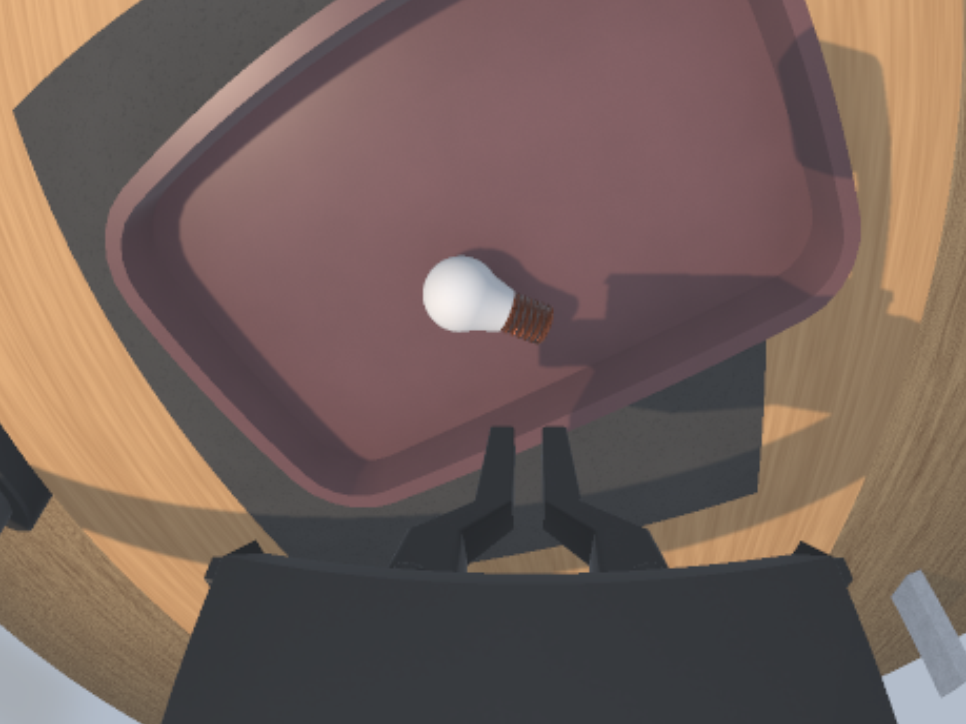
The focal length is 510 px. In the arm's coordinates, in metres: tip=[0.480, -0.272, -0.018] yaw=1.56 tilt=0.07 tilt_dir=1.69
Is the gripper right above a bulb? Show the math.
Bulb: at (483, 302)
Spot straight below the gripper: (517, 332)
Offset right in the image ~ -0.010 m
Offset up in the image ~ 0.014 m
Image right, in the arm's axes = (cos(yaw), sin(yaw)) = (cos(1.56), sin(1.56)) = (0.011, 1.000)
Image up, in the arm's axes = (-sin(yaw), cos(yaw)) = (-1.000, 0.011)
Move = offset right * image right + offset up * image up = -0.010 * (0.011, 1.000) + 0.014 * (-1.000, 0.011) = (-0.014, -0.010) m
New position = tip + move = (0.480, -0.272) + (-0.014, -0.010) = (0.466, -0.282) m
Length of the move = sqrt((-0.014)**2 + (-0.010)**2) = 0.017 m
Lined up (within 0.02 m)? 0.017 < 0.02, so yes
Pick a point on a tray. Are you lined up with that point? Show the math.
Tray: at (518, 148)
Spot straight below the gripper: (517, 332)
Offset right in the image ~ 0.000 m
Offset up in the image ~ 0.054 m
Image right, in the arm's axes = (cos(yaw), sin(yaw)) = (cos(1.56), sin(1.56)) = (0.011, 1.000)
Image up, in the arm's axes = (-sin(yaw), cos(yaw)) = (-1.000, 0.011)
Move = offset right * image right + offset up * image up = 0.000 * (0.011, 1.000) + 0.054 * (-1.000, 0.011) = (-0.054, 0.001) m
New position = tip + move = (0.480, -0.272) + (-0.054, 0.001) = (0.426, -0.271) m
Length of the move = sqrt((-0.054)**2 + 0.001**2) = 0.054 m
Lined up (within 0.02 m)? 0.054 >= 0.02, so no
